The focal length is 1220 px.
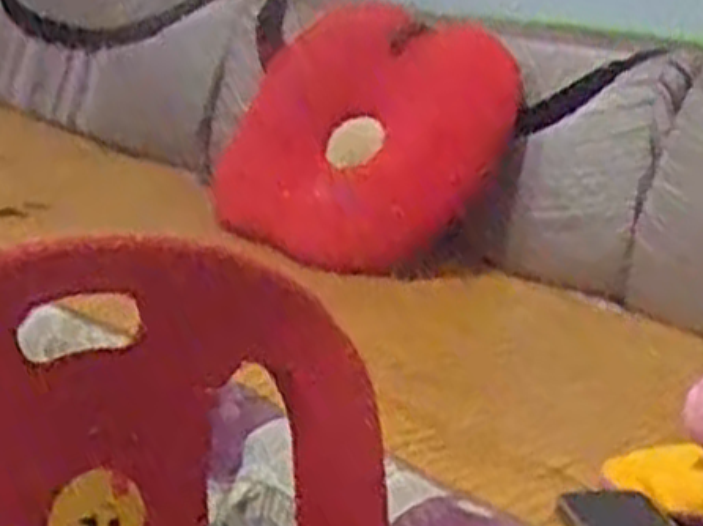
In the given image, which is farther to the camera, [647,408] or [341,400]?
[647,408]

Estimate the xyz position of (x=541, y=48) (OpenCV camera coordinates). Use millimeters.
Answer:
(259, -293, 1656)

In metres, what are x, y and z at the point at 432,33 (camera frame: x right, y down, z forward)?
(0.108, -0.305, 1.626)

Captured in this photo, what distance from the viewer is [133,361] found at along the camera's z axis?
73.9 cm

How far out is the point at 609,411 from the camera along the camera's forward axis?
1281 mm

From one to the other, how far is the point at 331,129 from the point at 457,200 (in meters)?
0.36

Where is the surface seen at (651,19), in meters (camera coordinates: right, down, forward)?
(0.388, -0.315, 1.566)

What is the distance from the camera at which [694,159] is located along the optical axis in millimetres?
1502

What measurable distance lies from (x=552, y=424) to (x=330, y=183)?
24.12 inches

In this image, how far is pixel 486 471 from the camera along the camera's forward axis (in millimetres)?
1198

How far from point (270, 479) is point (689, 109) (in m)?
0.78

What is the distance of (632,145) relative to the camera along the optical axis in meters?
1.52

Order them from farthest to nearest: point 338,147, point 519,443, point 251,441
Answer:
point 338,147, point 519,443, point 251,441

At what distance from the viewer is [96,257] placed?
66.0 cm

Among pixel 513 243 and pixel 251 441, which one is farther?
pixel 513 243

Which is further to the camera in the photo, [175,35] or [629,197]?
[175,35]

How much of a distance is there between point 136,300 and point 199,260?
0.04 meters

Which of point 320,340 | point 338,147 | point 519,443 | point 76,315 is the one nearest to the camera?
point 76,315

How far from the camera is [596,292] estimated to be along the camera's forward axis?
4.823ft

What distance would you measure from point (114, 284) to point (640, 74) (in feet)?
3.41

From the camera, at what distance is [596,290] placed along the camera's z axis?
1.47 meters

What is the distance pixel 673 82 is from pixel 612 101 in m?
0.08

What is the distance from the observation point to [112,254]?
25.76 inches
